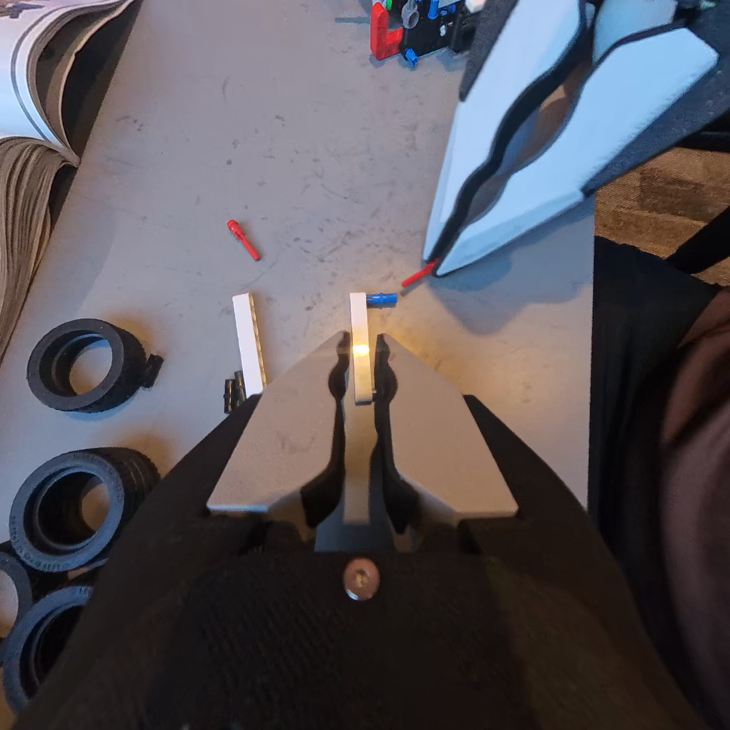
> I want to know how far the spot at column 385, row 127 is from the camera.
7.3 inches.
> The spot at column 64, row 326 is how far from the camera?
5.5 inches.
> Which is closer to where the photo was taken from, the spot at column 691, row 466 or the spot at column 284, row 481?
The spot at column 284, row 481.
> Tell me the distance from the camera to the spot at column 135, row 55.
7.7 inches.
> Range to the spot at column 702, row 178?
39.4 inches.
